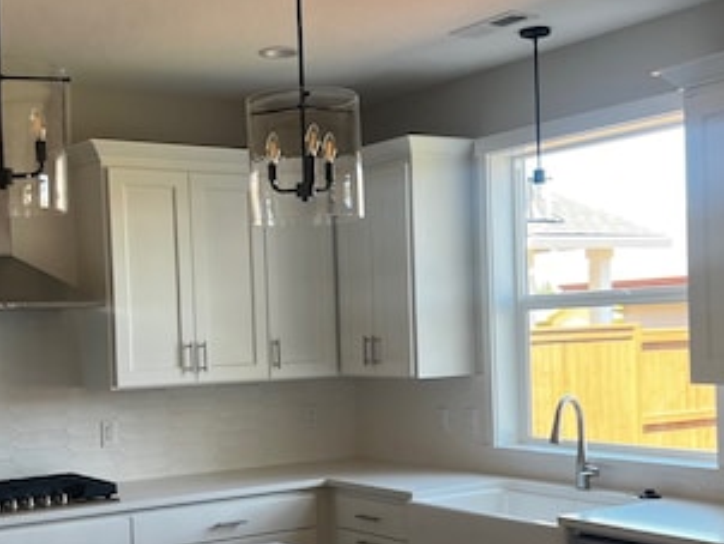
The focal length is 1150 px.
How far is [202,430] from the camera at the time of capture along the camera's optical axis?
16.8 ft

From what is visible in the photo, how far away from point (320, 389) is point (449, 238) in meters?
1.12

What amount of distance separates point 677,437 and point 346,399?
1.90 m

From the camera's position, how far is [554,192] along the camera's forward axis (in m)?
4.61

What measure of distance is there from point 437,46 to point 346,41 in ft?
1.22

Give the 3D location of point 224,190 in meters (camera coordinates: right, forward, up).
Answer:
(-0.59, 4.89, 0.34)

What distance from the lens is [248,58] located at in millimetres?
4508

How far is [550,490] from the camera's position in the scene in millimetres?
4444

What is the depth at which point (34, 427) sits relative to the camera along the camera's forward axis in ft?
15.3

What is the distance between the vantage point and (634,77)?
4.27 m

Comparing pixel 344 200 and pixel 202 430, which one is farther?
pixel 202 430

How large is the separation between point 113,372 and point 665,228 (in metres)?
2.17

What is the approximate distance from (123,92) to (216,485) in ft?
5.74

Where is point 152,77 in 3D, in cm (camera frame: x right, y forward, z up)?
(-87, 478, 80)

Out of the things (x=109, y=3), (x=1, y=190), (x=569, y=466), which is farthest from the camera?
(x=569, y=466)

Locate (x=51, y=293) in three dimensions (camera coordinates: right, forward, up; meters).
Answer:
(-1.14, 4.17, -0.08)

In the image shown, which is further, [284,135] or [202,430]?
[202,430]

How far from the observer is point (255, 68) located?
15.3 ft

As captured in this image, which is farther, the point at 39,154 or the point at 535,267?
the point at 535,267

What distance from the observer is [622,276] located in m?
4.38

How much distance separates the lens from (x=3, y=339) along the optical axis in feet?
15.1

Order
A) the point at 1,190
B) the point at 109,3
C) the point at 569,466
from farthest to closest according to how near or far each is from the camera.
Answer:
the point at 569,466
the point at 109,3
the point at 1,190

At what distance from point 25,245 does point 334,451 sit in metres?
1.80
